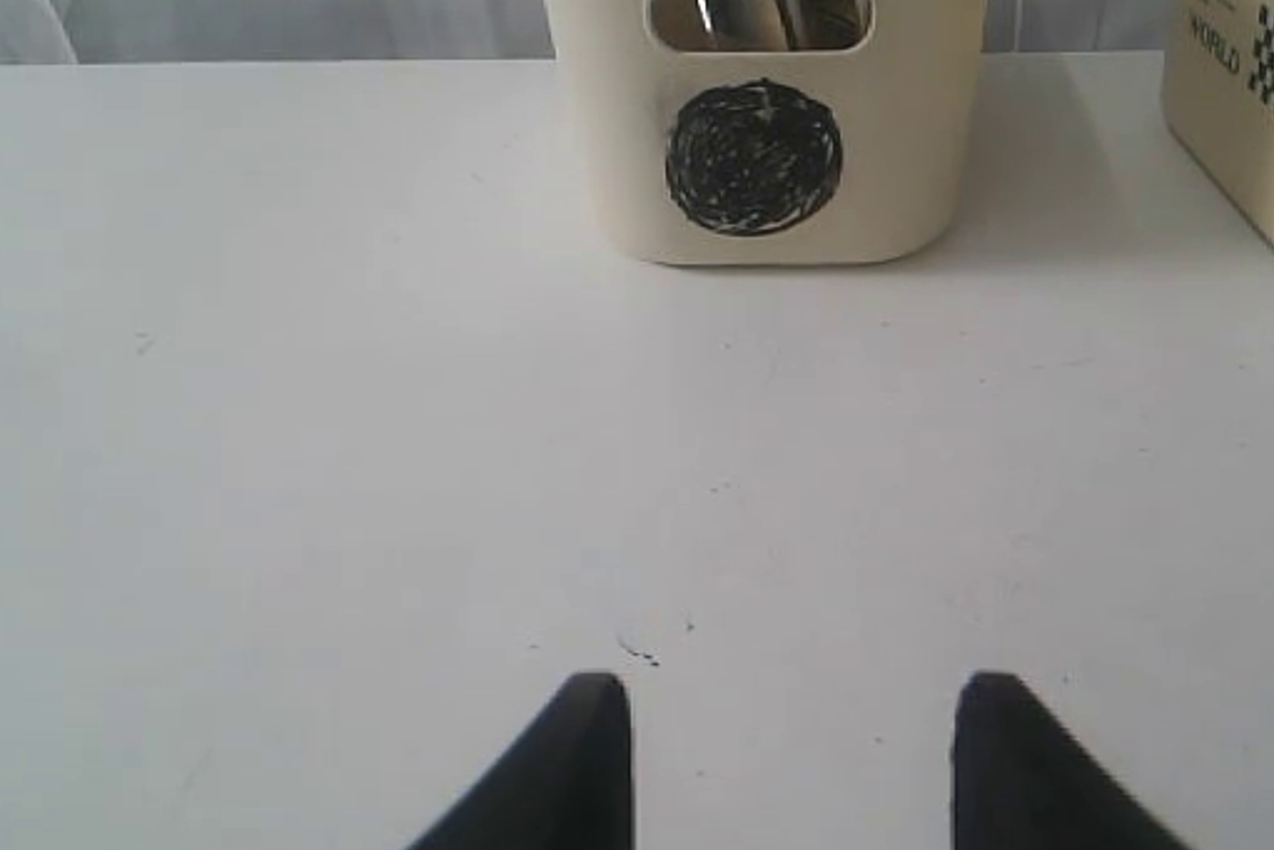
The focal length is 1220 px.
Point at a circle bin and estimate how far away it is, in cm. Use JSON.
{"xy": [794, 153], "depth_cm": 45.8}
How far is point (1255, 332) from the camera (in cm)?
45.7
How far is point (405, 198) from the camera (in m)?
0.561
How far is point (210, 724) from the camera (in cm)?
31.6
